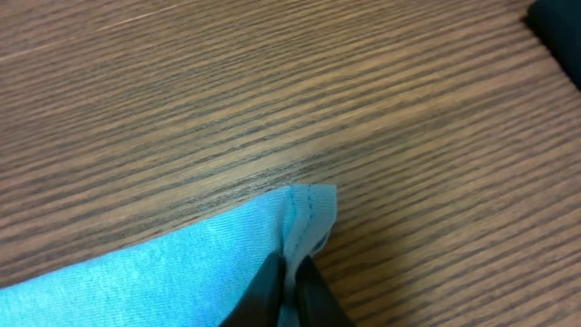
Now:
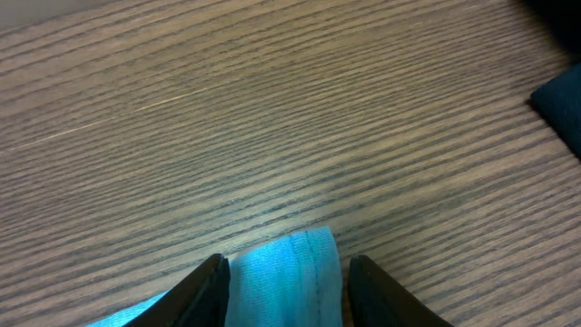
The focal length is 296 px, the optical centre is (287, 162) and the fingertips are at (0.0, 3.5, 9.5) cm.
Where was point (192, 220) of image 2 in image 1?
[165, 144]
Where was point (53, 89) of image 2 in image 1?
out of view
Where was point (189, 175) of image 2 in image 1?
[159, 99]
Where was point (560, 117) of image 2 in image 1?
[558, 31]
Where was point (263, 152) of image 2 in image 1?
[240, 73]
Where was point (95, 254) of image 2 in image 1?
[62, 181]
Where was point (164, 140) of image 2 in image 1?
[131, 62]
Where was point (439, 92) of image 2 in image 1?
[430, 9]
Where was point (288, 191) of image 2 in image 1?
[266, 113]
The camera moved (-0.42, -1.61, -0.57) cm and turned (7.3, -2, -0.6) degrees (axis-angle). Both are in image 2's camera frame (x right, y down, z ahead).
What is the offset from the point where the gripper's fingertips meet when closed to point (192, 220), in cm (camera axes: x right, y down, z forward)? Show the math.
Match in image 1: (165, 144)
Lens distortion: small
Without the rotation = (165, 144) rotated by (-7.3, 2, 0.6) degrees = (177, 181)
Parallax in y = 181 - 220 = -39 px
Pixels from centre = 181 - 162 = 19 px
Depth = (focal length * move down - pixels from centre * move ahead) / parallax = (296 * (-1.61) - 19 * (-0.57)) / (-39) = (-476.56 - (-10.83)) / (-39) = -465.73 / (-39) = 11.9 cm
Right of the camera = (x - centre x) * depth / focal length = (192 - 287) * 11.9 / 296 = -3.8 cm
Down from the camera = (y - centre y) * depth / focal length = (220 - 162) * 11.9 / 296 = 2.3 cm
From the fingertips = (right, down, depth) - fingertips = (-3.8, 2.3, 11.9) - (0.0, 3.5, 9.5) = (-3.8, -1.2, 2.4) cm
Is that point where the fingertips would close? no
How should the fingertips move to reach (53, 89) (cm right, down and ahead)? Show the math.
Match in image 1: out of view, so can't triangulate
Estimated depth: about 14.6 cm
Right of the camera: about -11.8 cm
Down from the camera: about -3.7 cm
From the fingertips = (right, down, depth) - fingertips = (-11.8, -3.7, 14.6) - (0.0, 3.5, 9.5) = (-11.8, -7.2, 5.1) cm
Is that point where the fingertips would close? no
